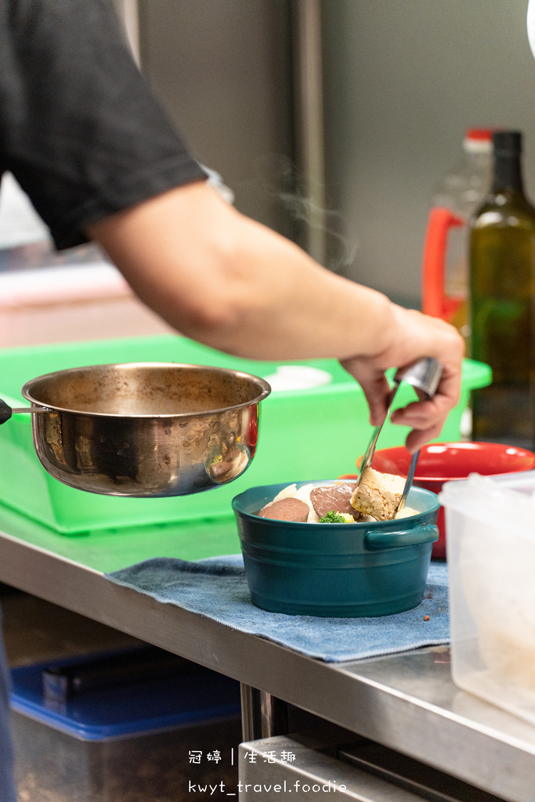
How far does the teal enamel bowl seen at [335, 558] lie from the point of view of this shot? Tell me briefly. Answer: I'd estimate 1.37 m.
Of the plastic container lid seen at [128, 702] and the fried tofu piece seen at [377, 494], which lies nearer to the camera? Tell me briefly. Answer: The fried tofu piece is nearer.
Does the camera see pixel [146, 511] from a shorter distance than the slice of meat seen at [286, 510]? (Y/N) Answer: N
I wonder if the blue cloth napkin seen at [289, 631] is further away from the camera than pixel [48, 64]. (Y/N) Answer: Y
Say which is more distant from the camera: pixel [280, 468] or pixel [20, 106]. Tell me briefly. Answer: The more distant is pixel [280, 468].
